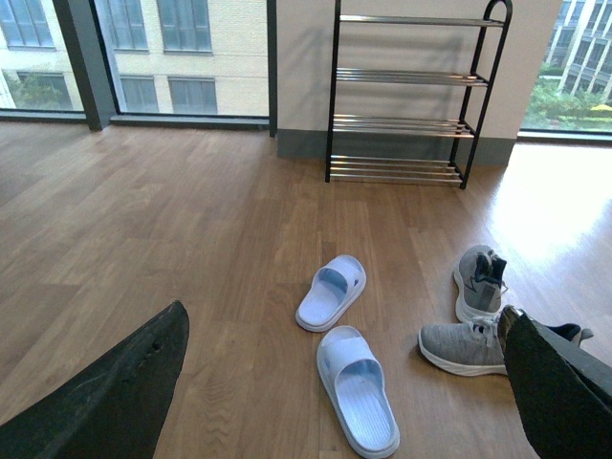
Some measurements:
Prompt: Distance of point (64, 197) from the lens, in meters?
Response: The camera is 1.229 meters from point (64, 197).

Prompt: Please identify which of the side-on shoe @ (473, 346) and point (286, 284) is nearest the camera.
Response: the side-on shoe @ (473, 346)

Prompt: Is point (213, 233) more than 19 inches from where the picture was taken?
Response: yes

